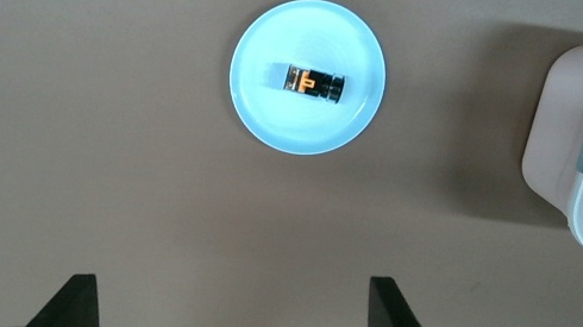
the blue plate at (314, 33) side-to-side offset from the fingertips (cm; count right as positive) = 7.3
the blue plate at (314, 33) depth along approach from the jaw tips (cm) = 40.2
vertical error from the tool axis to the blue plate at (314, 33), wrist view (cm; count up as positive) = 14.0
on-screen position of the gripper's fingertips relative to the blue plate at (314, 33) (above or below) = below
